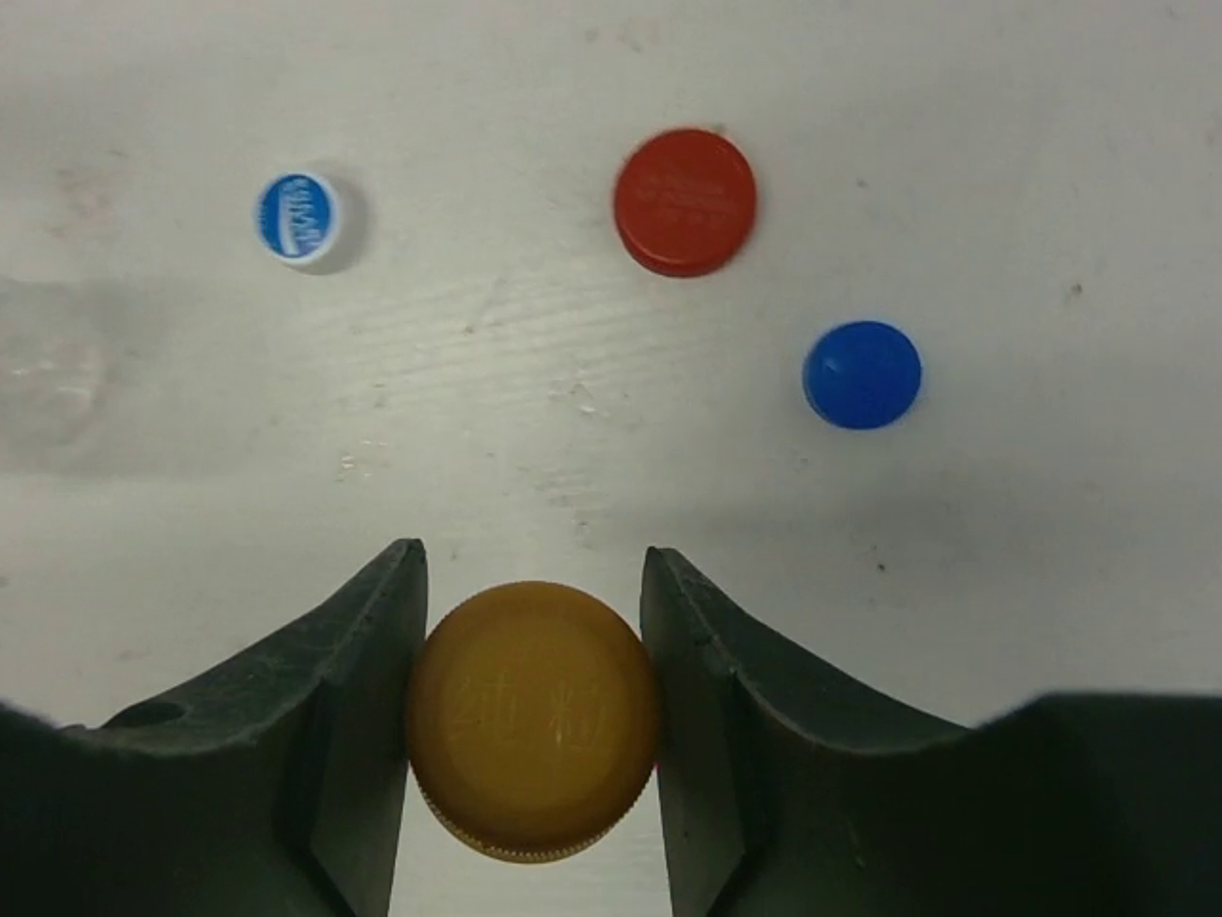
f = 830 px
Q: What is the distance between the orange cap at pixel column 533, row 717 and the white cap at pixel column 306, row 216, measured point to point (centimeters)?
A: 17.6 centimeters
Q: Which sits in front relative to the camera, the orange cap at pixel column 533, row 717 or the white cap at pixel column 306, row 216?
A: the orange cap
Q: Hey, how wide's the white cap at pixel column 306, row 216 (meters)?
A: 0.025 meters
